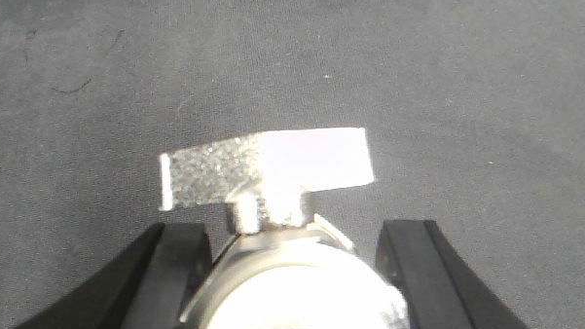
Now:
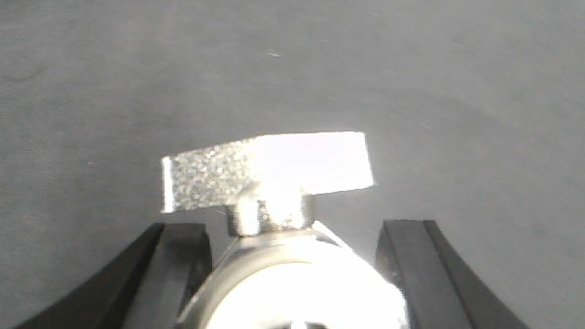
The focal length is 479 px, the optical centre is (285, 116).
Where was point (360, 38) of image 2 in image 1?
[417, 62]
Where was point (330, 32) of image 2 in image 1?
[384, 55]
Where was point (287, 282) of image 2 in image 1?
moved
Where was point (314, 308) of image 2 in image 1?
moved
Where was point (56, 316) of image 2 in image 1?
on the gripper
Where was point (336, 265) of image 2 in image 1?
on the gripper
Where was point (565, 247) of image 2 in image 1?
out of view
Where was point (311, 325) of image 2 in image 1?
moved
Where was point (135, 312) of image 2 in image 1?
on the gripper
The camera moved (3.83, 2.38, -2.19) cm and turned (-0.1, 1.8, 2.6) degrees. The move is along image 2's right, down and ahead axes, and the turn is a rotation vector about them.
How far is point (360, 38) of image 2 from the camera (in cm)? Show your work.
In image 1: (417, 62)
Lens distortion: small
Without the rotation = (417, 62) rotated by (0.1, -1.8, -2.6) degrees = (398, 56)
Shift in x = 398 - 360 = 38 px
Pixels from centre = 398 - 285 = 113 px
Depth = (focal length * move right - pixels from centre * move ahead) / shift = (479 * 3.83 - 113 * (-2.19)) / 38 = (1834.57 - (-247.47)) / 38 = 2082.04 / 38 = 54.8 cm
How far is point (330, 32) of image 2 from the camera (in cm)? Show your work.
In image 1: (384, 55)
Lens distortion: small
Without the rotation = (384, 55) rotated by (0.1, -1.8, -2.6) degrees = (366, 50)
Shift in x = 366 - 330 = 36 px
Pixels from centre = 366 - 285 = 81 px
Depth = (focal length * move right - pixels from centre * move ahead) / shift = (479 * 3.83 - 81 * (-2.19)) / 36 = (1834.57 - (-177.39)) / 36 = 2011.96 / 36 = 55.9 cm
